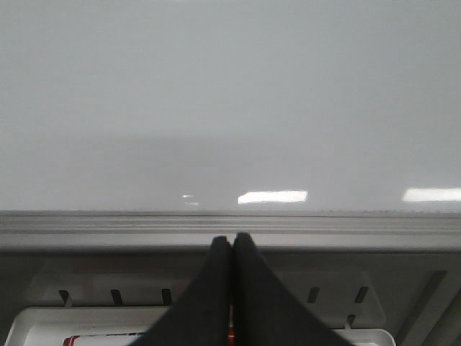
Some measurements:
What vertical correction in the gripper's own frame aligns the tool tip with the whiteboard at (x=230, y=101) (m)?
up: 0.034
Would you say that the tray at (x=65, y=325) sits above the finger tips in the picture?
no
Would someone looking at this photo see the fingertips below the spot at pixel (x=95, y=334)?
no
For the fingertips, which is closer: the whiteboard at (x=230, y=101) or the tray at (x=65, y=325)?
whiteboard
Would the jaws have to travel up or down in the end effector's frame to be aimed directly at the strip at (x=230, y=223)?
down
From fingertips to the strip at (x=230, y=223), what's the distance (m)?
0.066
